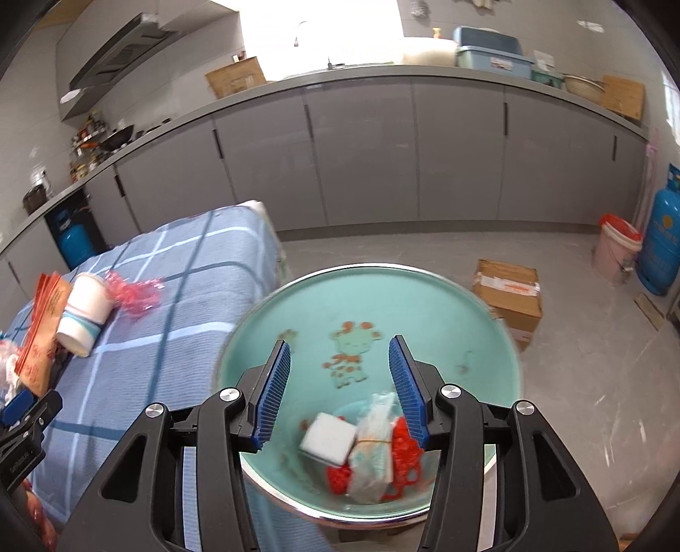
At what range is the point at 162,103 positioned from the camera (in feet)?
4.242

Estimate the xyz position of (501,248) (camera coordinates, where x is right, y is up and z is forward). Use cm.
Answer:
(77.6, 14.1, 105.8)

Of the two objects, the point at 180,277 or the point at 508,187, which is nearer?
the point at 180,277

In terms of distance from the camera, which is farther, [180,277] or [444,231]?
[444,231]

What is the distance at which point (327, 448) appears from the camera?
0.259 metres

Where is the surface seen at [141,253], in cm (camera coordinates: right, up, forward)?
(-34.9, 4.5, 37.3)

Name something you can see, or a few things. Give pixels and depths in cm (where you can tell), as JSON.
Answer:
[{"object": "white block", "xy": [328, 437], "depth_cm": 26.9}, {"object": "pale wrapped packet", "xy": [374, 450], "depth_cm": 25.0}, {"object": "teal basin", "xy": [468, 323], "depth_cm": 20.8}, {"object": "cardboard box", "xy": [508, 297], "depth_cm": 61.0}, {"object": "blue gas cylinder", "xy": [661, 238]}, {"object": "pink bin", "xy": [616, 253]}]

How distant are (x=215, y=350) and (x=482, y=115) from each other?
1191 millimetres

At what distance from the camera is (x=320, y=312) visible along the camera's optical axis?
27.1 centimetres

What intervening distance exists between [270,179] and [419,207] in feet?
2.278

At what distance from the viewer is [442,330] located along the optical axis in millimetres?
239

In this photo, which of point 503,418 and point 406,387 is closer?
point 503,418

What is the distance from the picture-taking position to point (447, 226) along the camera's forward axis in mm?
1177

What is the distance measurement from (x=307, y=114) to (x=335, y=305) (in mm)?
958

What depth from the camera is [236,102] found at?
0.878 m

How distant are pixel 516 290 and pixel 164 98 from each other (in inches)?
91.90

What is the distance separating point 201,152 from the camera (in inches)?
40.87

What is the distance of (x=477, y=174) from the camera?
0.981 m
